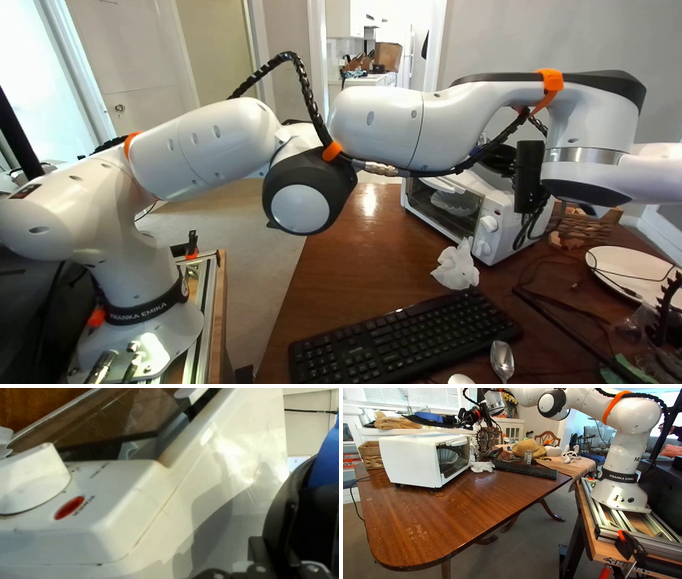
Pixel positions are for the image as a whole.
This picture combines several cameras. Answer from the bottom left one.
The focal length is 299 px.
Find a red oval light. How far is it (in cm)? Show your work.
Position in the image: (68, 507)
Opposite edges: (55, 519), (82, 496)
Size in the image = sqrt((82 - 55)^2 + (519 - 496)^2) = 35 px
Real size: about 1.6 cm
Depth = focal length * real size / size in the image = 299 * 1.6 / 35 = 13.7 cm
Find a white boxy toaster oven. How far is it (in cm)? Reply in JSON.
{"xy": [120, 539], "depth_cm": 12.5}
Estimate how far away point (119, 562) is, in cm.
12.8
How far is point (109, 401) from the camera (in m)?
0.287
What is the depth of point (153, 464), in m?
0.148
